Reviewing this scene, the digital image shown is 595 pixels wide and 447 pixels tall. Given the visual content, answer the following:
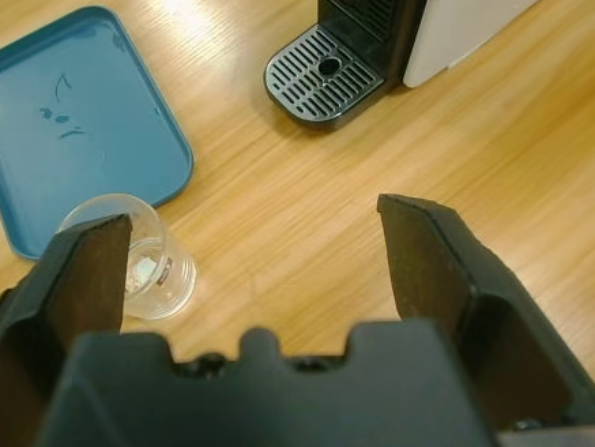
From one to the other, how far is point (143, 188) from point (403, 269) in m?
0.28

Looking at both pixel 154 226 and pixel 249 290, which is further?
pixel 249 290

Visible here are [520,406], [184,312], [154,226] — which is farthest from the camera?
[184,312]

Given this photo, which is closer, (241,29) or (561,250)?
(561,250)

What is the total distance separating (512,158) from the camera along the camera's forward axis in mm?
339

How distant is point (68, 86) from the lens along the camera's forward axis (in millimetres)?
378

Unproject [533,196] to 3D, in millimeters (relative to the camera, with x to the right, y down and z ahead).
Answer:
(177, -19, 327)

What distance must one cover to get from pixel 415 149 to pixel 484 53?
11.2 cm

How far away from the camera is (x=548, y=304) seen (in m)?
0.30

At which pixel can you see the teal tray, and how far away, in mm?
(71,124), 362 mm

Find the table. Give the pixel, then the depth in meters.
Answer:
[260,184], 0.337 meters

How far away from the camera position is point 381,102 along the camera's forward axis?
362 millimetres

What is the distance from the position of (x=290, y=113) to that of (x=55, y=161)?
0.709ft

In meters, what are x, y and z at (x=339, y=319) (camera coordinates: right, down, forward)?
(0.031, 0.070, 0.296)

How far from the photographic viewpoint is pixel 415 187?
0.33 meters

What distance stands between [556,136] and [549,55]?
0.08 m

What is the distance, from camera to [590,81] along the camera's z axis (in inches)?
14.28

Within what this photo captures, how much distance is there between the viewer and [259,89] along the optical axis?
37.1cm

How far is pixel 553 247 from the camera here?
312mm

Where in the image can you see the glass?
(139, 267)
